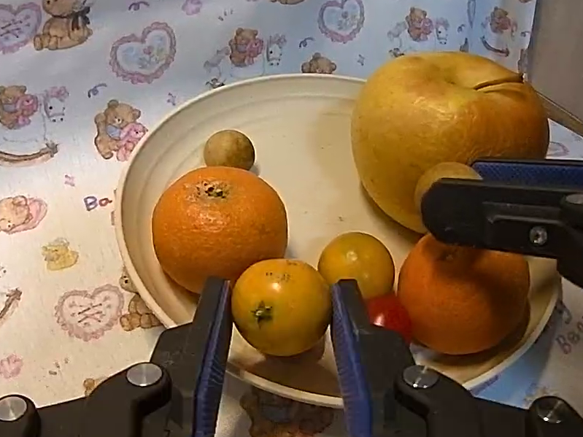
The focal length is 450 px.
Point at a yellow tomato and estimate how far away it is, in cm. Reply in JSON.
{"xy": [355, 265], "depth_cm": 15.2}
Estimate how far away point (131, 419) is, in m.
0.066
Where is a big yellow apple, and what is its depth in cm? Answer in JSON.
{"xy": [446, 133], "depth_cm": 15.2}
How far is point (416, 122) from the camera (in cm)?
15.7
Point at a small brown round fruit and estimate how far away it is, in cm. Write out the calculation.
Pixel: (229, 149)
Edges: (203, 146), (255, 152)
Span in pixels = sqrt((255 - 203)^2 + (152 - 146)^2) = 52 px
True span: about 2.5 cm
Distance from the camera = focal length * true span / span in pixels = 450 * 2.5 / 52 = 21.6 cm
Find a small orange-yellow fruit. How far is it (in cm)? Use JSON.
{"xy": [282, 306], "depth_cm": 10.9}
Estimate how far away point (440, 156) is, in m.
0.154
